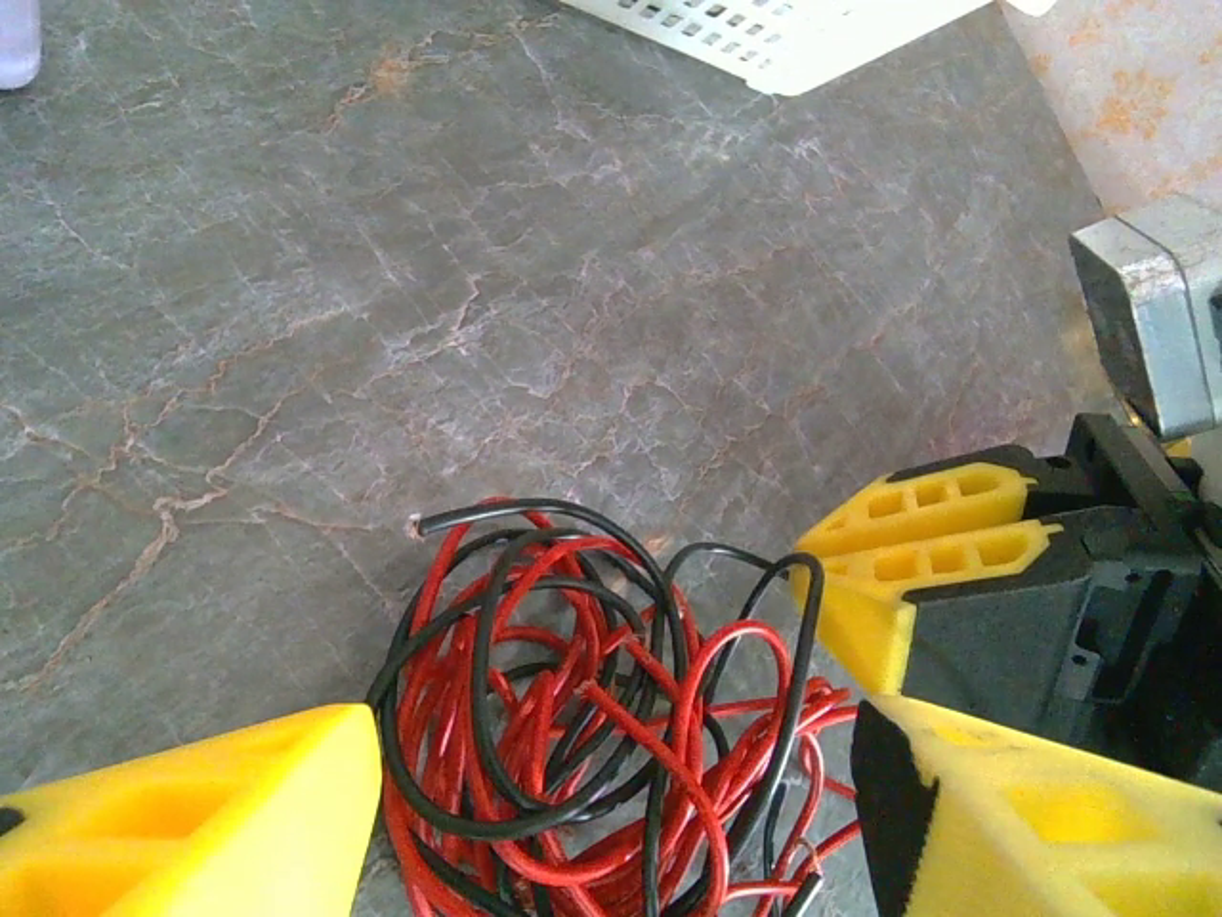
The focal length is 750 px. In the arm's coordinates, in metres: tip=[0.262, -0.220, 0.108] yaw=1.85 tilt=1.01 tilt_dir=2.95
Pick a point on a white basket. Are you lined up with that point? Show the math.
White basket: pixel (787, 46)
Where the gripper would land if lowered straight down: (402, 755)
Gap right in the picture ~ 0.126 m
Gap up in the picture ~ 0.270 m
Picture right, in the arm's axes = (cos(yaw), sin(yaw)) = (cos(1.85), sin(1.85)) = (-0.276, 0.961)
Picture up, in the arm's axes = (-sin(yaw), cos(yaw)) = (-0.961, -0.276)
Move = gap right * picture right + gap up * picture up = 0.126 * (-0.276, 0.961) + 0.270 * (-0.961, -0.276) = (-0.294, 0.047) m
Goal = tip + move = (0.262, -0.220) + (-0.294, 0.047) = (-0.032, -0.173) m
Distance to move = sqrt((-0.294)**2 + 0.047**2) = 0.298 m
Lined up (within 0.02 m)? 0.298 >= 0.02, so no
